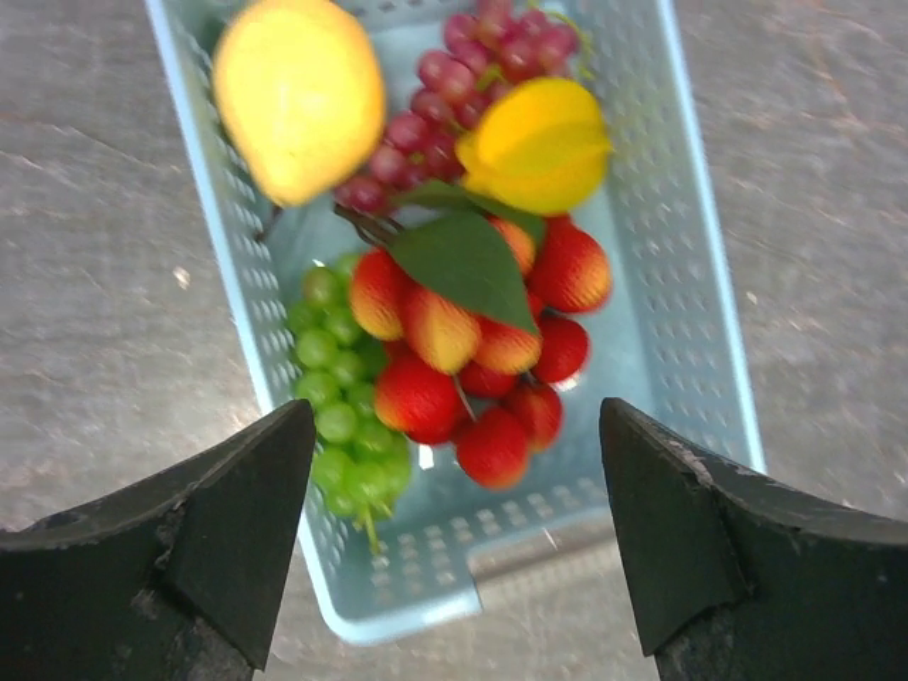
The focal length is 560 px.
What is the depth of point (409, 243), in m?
0.239
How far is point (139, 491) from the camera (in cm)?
8.8
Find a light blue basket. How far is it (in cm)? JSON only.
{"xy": [667, 334], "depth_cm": 29.3}
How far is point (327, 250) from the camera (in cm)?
29.8
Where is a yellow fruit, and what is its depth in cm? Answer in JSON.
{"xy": [298, 85], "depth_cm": 22.5}
